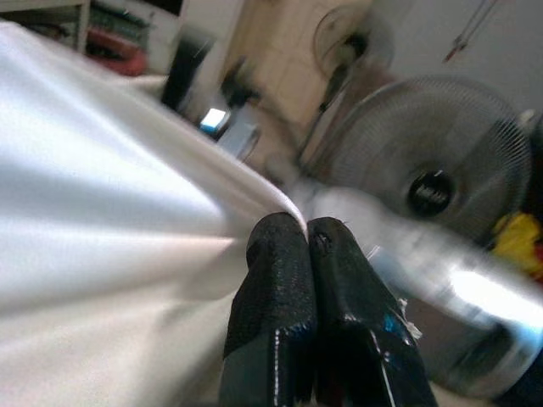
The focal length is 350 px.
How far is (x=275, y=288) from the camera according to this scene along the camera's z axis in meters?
0.062

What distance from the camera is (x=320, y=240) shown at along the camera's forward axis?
0.080 meters

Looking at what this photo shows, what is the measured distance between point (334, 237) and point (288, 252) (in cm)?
1.4

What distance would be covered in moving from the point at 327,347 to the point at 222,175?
51 mm

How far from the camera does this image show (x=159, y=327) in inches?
3.52

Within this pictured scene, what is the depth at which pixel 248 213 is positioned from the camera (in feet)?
0.315

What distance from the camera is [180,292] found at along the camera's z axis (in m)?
0.096

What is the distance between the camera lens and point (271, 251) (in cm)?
7.2

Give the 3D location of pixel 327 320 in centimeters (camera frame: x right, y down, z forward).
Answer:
(1.0, 2.1, 6.1)

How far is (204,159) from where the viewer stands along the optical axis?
0.093m

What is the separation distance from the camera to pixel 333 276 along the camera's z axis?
0.219 ft

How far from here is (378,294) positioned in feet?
0.214

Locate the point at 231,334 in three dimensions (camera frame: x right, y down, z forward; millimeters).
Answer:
(-7, 23, 63)

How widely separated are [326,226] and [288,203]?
1.2cm

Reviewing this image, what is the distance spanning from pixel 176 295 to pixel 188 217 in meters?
0.022

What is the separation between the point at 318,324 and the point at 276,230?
25 millimetres

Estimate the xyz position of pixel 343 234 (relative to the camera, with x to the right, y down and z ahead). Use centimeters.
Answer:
(1.7, 0.7, 8.3)
